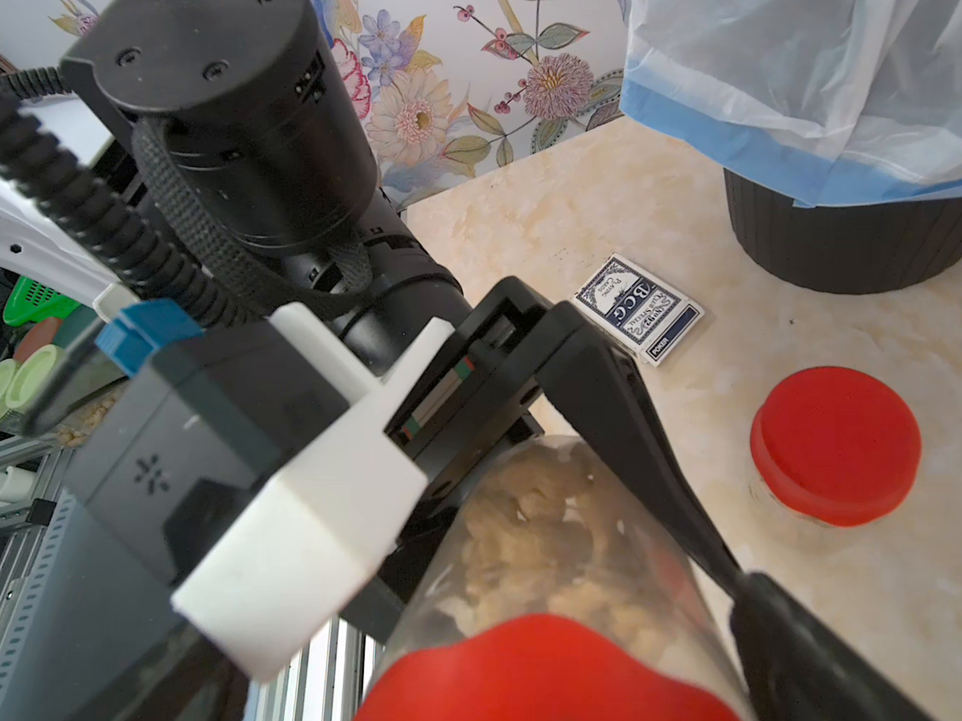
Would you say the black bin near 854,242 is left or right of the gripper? Right
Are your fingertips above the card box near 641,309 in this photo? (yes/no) No
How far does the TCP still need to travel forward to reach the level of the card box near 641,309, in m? About 0.340 meters
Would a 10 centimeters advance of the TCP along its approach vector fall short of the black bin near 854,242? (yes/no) Yes
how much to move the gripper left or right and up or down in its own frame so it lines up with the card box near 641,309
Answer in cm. 12.8 centimeters right and 8.9 centimeters down
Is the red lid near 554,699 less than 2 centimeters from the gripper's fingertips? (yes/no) No
